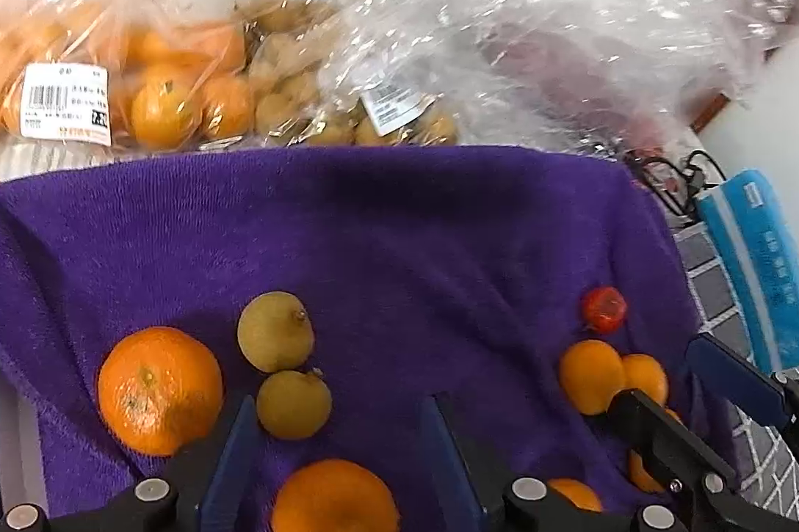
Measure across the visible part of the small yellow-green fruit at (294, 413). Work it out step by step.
Physical size ≈ 2.4 cm
Opposite edges: (294, 370), (294, 439)
Size in the image = 439 - 370 = 69 px
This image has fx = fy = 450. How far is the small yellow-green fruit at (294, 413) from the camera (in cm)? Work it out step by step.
Depth = focal length × physical size / size in the image = 450 × 2.4 / 69 = 15.7 cm
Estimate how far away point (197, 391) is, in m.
0.13
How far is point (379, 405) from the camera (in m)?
0.17
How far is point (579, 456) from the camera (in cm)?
17.5
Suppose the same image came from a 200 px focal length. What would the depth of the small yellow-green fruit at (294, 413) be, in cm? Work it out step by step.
Depth = focal length × physical size / size in the image = 200 × 2.4 / 69 = 7.0 cm
